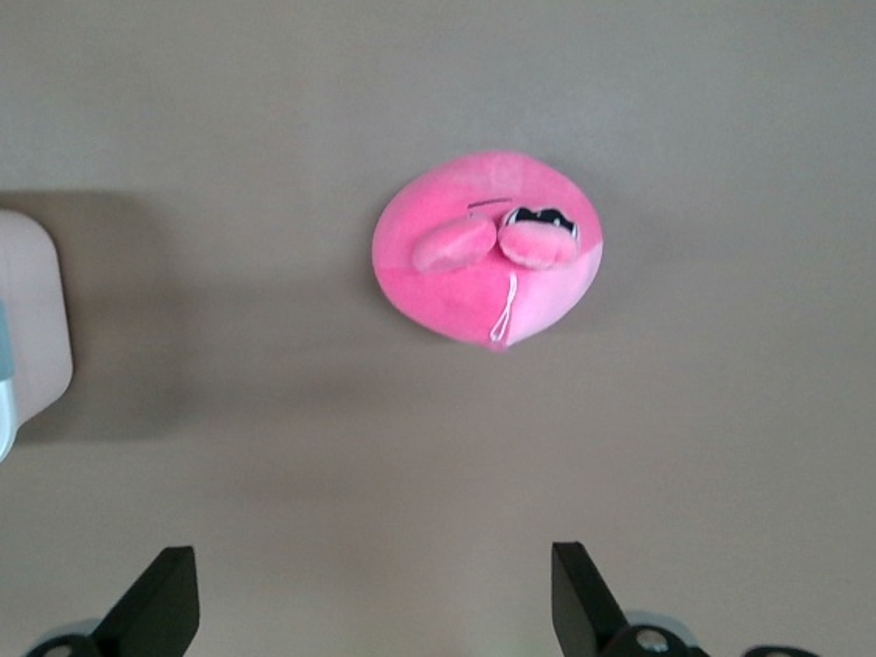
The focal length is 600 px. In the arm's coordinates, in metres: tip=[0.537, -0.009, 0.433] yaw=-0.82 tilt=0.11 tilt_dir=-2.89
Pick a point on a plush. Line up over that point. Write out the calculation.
Plush: at (489, 243)
Going straight down, the gripper lands at: (418, 318)
Gap right in the picture ≈ 0.051 m
Gap up in the picture ≈ 0.067 m
Picture right, in the arm's axes = (cos(yaw), sin(yaw)) = (cos(-0.82), sin(-0.82)) = (0.682, -0.731)
Picture up, in the arm's axes = (-sin(yaw), cos(yaw)) = (0.731, 0.682)
Move = gap right × picture right + gap up × picture up = 0.051 × (0.682, -0.731) + 0.067 × (0.731, 0.682) = (0.084, 0.008) m
Target = tip + move = (0.537, -0.009) + (0.084, 0.008) = (0.621, -0.001) m
Distance to move = √(0.084² + 0.008²) = 0.084 m
Already lined up (within 0.02 m)? 0.084 ≥ 0.02, so no
